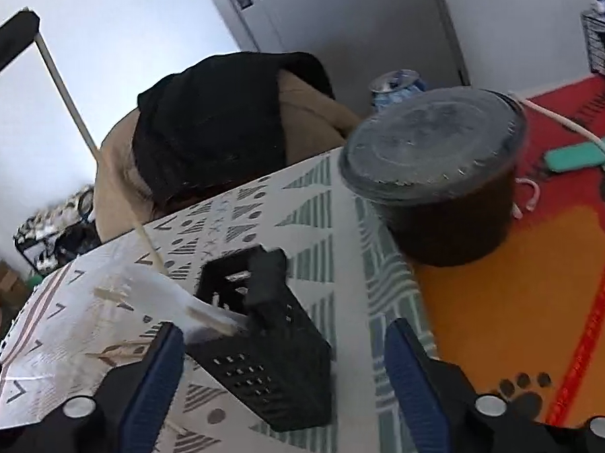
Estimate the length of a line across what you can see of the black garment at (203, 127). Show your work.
Actual span ≈ 37.8 cm
Edge pixels: (134, 154), (329, 81)
Span in the image = √((329 - 134)² + (154 - 81)²) = 208 px
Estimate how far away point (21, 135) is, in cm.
189.0
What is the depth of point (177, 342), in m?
0.112
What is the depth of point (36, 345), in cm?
54.0
